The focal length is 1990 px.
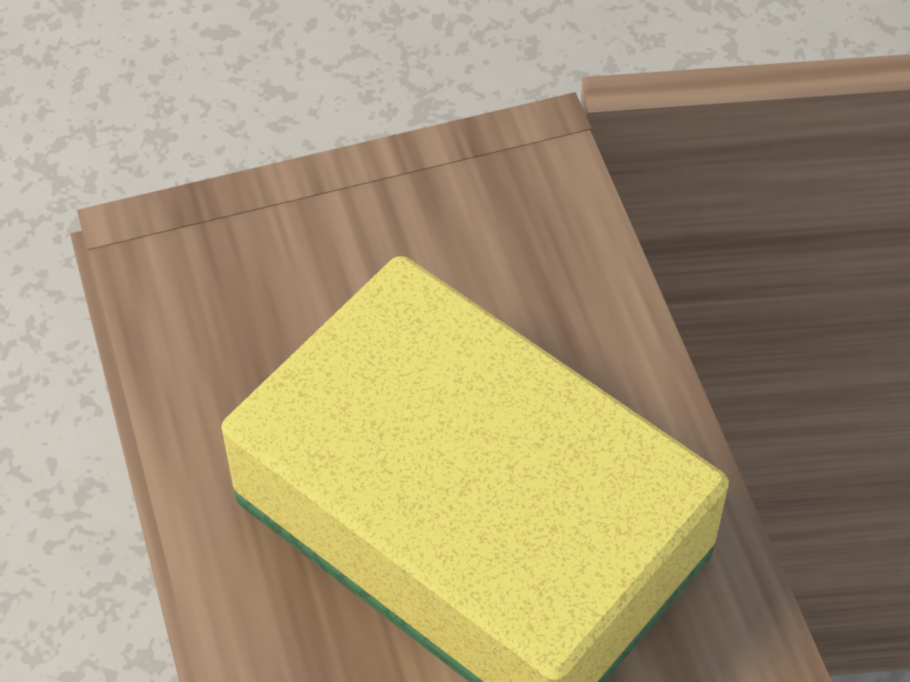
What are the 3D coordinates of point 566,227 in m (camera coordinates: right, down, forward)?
(0.032, -0.032, 0.569)

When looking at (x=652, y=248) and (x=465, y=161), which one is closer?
(x=465, y=161)

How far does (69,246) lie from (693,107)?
1.943ft

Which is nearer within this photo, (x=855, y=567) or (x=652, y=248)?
(x=652, y=248)

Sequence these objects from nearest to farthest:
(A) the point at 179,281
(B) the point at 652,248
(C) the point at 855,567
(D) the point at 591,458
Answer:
(D) the point at 591,458 → (A) the point at 179,281 → (B) the point at 652,248 → (C) the point at 855,567

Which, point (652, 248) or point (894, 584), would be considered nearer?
point (652, 248)

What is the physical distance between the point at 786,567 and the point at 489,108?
40.4 centimetres

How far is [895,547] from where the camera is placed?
856 mm

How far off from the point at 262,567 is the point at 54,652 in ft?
1.640

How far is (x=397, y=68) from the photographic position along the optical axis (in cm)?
118.4

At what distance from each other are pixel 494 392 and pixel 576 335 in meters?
0.062

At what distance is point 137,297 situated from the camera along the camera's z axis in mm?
556

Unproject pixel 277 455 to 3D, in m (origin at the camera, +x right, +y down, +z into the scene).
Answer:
(-0.043, 0.028, 0.483)

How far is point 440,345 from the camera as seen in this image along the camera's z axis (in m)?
0.500

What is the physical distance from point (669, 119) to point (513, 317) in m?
0.091

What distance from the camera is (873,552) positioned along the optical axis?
0.857 meters

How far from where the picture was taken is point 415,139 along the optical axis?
1.922 feet

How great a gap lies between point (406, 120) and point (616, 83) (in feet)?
1.876

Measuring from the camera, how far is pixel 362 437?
486mm

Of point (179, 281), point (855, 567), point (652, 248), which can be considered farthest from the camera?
point (855, 567)

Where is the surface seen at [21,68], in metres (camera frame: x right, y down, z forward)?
(-0.258, -0.162, 1.185)

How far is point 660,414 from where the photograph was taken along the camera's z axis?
53.4 centimetres

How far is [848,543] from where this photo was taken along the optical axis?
2.784ft
